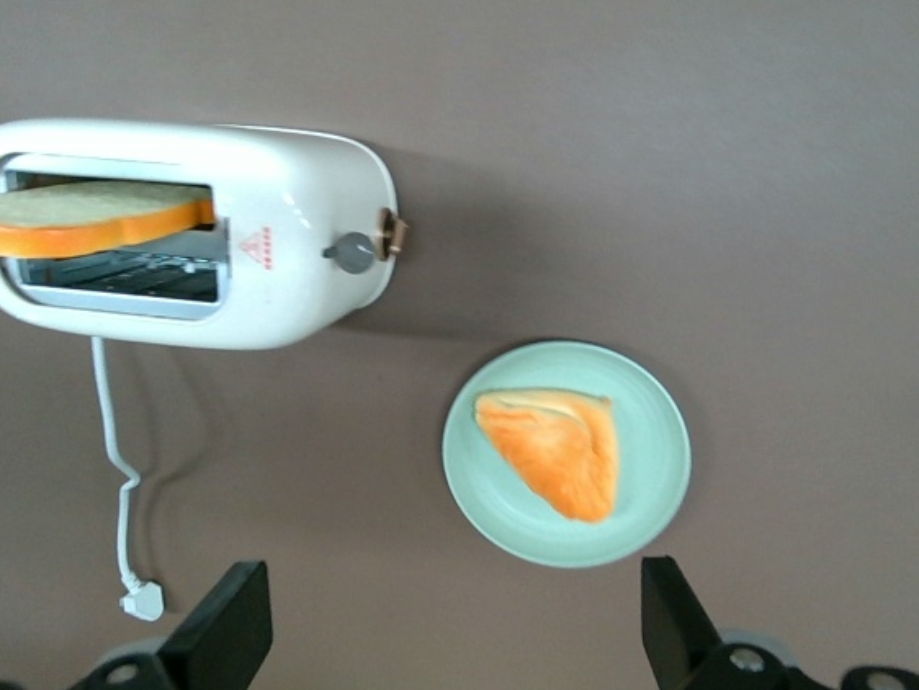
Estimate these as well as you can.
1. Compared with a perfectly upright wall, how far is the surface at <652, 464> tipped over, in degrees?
about 80°
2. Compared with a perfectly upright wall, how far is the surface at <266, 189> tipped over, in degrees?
about 71°
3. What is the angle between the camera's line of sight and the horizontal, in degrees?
about 71°
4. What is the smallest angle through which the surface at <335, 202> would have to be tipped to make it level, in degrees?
about 87°
